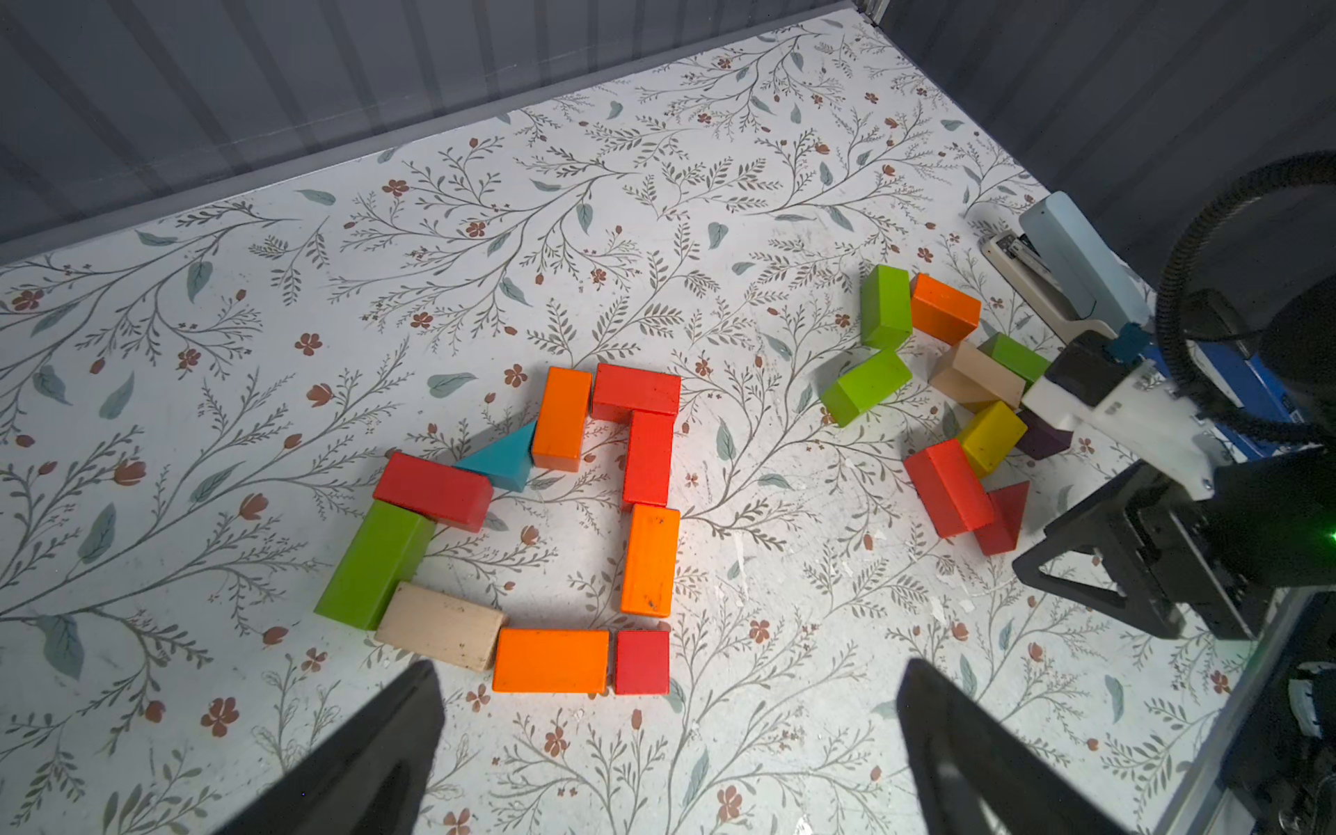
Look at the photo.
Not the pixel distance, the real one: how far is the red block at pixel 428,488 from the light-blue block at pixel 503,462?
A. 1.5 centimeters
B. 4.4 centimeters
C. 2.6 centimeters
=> B
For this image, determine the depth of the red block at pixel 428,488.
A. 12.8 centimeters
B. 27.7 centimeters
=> B
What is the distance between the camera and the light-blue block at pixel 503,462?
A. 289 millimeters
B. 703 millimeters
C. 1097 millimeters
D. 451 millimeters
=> A
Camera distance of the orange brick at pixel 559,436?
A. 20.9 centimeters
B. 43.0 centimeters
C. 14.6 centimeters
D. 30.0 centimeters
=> D
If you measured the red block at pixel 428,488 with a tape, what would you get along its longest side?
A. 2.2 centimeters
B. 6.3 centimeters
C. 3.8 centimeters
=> B
